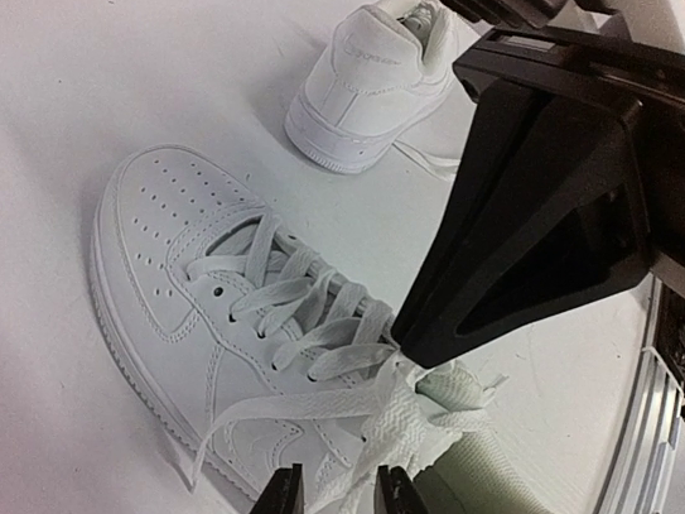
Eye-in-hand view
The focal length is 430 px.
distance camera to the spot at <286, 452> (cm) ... 13.5
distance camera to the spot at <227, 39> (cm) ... 33.3
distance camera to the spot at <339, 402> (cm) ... 12.8
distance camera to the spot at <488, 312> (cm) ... 11.8
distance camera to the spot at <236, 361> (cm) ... 14.9
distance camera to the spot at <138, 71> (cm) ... 27.9
